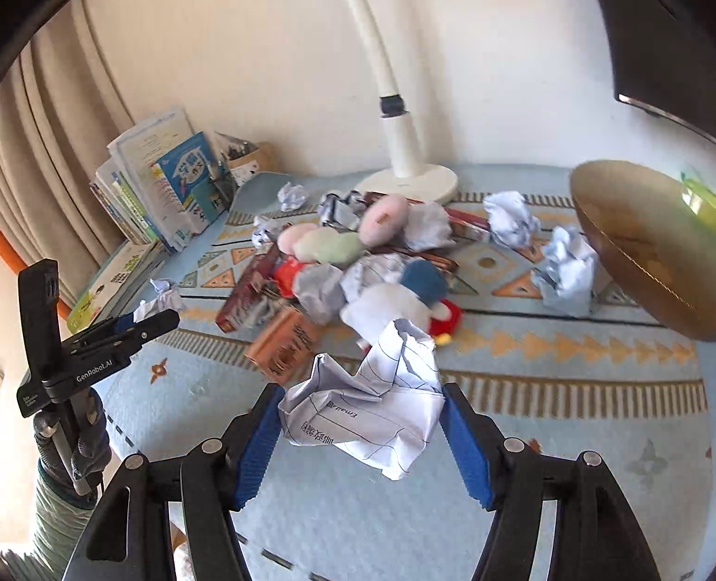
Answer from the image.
depth order the surface at x=380, y=137 vs the surface at x=501, y=294 - farther	The surface at x=380, y=137
the surface at x=328, y=225 camera distance	32.5 cm
shallower of the surface at x=490, y=205 and the surface at x=177, y=344	The surface at x=490, y=205
